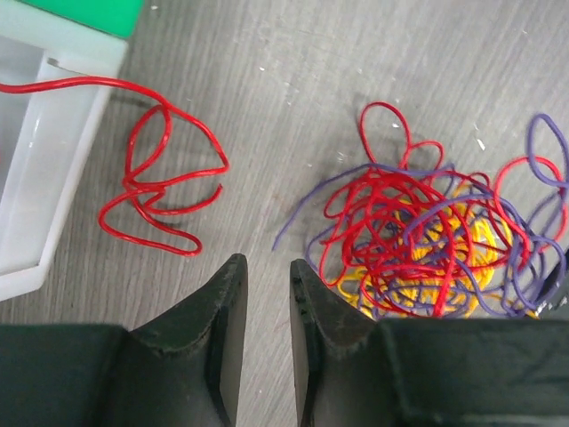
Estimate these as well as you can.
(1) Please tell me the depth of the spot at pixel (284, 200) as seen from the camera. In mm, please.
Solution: 216 mm
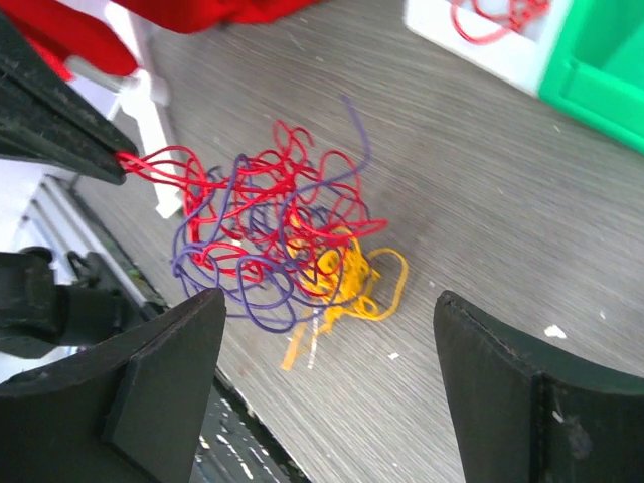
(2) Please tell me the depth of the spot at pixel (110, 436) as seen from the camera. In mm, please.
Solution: 76 mm
